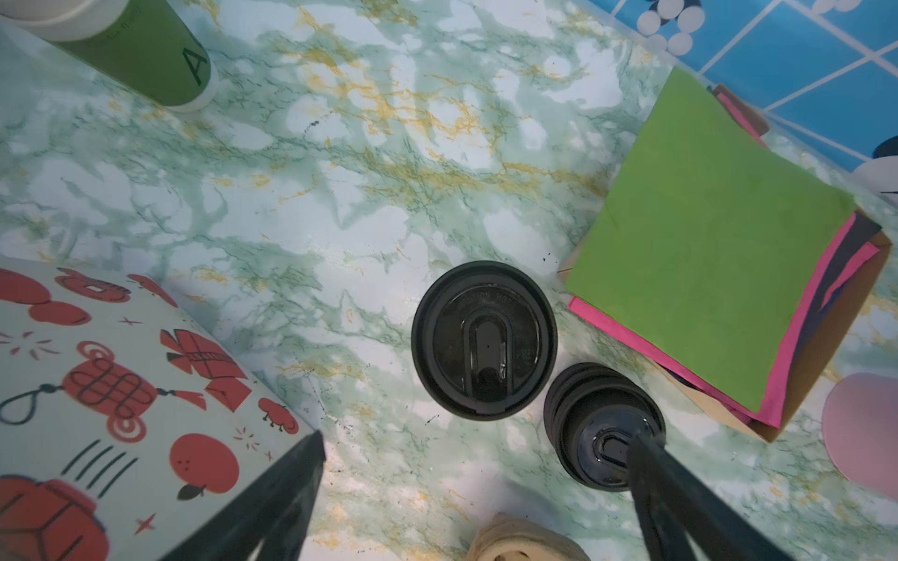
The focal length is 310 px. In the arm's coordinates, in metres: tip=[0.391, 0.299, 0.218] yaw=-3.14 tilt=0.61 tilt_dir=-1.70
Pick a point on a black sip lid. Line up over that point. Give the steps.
Black sip lid: pixel (484, 337)
Going straight down, the gripper lands at: (457, 390)
Error right in the picture ≈ 0.015 m
Error up in the picture ≈ 0.026 m
Picture right, in the arm's axes = (cos(yaw), sin(yaw)) = (cos(-3.14), sin(-3.14)) = (-1.000, -0.002)
Picture up, in the arm's axes = (-sin(yaw), cos(yaw)) = (0.002, -1.000)
Move = error right × picture right + error up × picture up = 0.015 × (-1.000, -0.002) + 0.026 × (0.002, -1.000) = (-0.015, -0.026) m
Target = tip + move = (0.391, 0.299) + (-0.015, -0.026) = (0.376, 0.273) m
Length of the move = √((-0.015)² + (-0.026)²) = 0.030 m
Lined up to begin with (within 0.02 m)? 0.030 ≥ 0.02, so no
